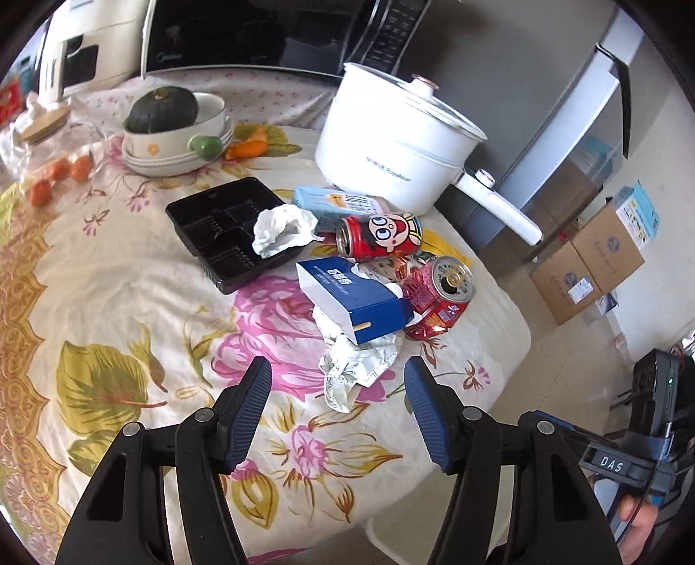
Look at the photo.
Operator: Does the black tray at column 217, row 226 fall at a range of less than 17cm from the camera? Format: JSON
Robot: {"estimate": false}
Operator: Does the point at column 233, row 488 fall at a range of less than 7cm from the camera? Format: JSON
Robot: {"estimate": false}
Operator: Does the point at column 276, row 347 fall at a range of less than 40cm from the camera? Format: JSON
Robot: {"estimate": true}
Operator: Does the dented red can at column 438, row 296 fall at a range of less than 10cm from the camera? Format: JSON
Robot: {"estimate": false}
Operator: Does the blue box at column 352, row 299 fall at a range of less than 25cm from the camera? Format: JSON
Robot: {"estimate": true}
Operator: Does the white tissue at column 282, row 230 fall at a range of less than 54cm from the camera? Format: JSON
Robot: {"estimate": true}
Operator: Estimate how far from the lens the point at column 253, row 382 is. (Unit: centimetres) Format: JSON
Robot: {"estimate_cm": 9.4}
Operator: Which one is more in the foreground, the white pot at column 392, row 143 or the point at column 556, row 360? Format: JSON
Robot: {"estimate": "white pot at column 392, row 143"}
